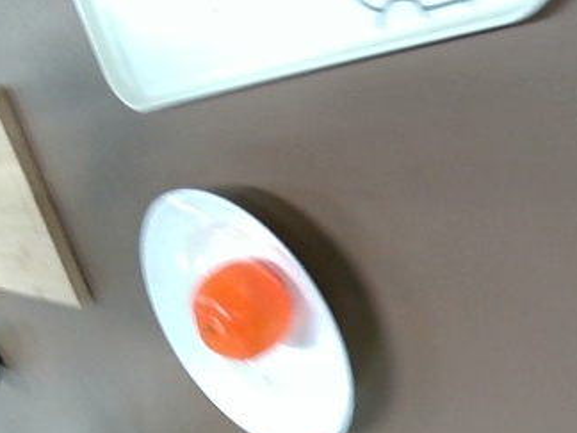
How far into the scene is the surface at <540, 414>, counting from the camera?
0.389 meters
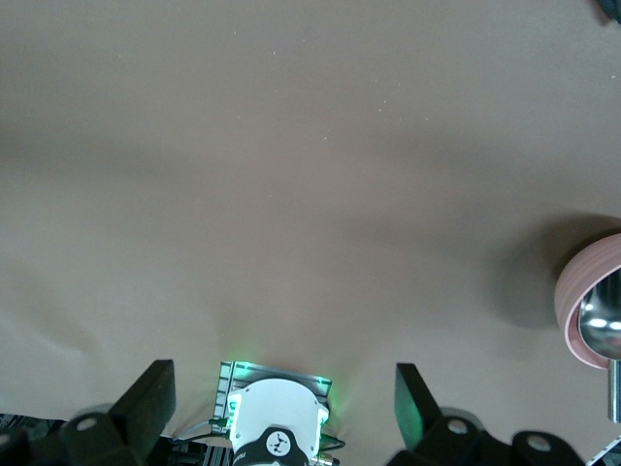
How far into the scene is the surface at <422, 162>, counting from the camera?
0.457 meters
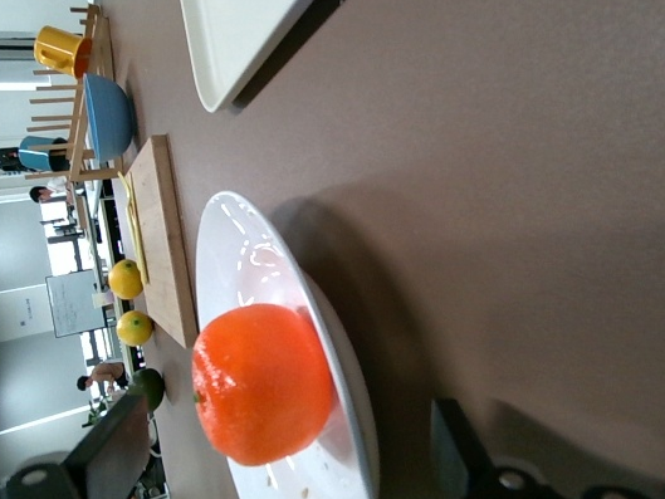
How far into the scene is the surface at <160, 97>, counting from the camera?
0.536 meters
